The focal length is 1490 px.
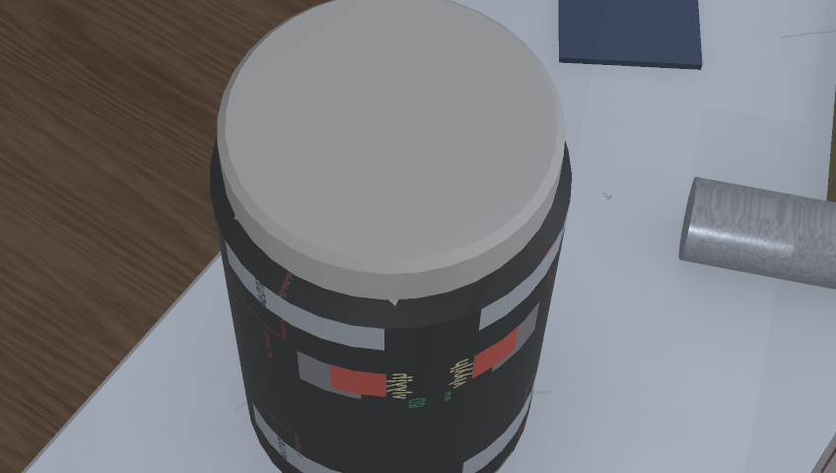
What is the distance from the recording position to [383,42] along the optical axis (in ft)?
1.129

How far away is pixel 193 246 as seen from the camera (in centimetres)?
130.5

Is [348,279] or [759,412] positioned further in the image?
[759,412]

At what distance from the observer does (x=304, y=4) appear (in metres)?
1.454

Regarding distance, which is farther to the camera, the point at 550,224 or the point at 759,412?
the point at 759,412

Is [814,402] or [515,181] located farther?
[814,402]

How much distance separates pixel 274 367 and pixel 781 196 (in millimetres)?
180

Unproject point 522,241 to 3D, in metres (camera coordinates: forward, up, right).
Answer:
(0.327, -0.001, 0.023)

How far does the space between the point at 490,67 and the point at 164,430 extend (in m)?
0.166

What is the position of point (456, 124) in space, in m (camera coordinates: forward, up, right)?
(0.332, 0.025, 0.009)

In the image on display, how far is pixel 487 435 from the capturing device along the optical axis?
39.6 centimetres

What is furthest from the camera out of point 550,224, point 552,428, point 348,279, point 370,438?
point 552,428

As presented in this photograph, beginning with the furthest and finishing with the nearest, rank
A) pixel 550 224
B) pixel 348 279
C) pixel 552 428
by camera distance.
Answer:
pixel 552 428, pixel 550 224, pixel 348 279

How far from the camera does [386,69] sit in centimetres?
34.0

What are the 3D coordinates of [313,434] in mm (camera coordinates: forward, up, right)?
(385, -51, -27)

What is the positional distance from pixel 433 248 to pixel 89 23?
46.63 inches

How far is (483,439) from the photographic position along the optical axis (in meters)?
0.397

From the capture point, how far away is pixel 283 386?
14.65 inches

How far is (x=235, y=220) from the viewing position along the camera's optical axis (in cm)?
33.7

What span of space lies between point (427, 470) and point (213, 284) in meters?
0.108

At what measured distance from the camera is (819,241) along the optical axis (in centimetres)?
45.1

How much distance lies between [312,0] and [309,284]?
1.157 m

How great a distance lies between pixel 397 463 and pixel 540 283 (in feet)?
0.239
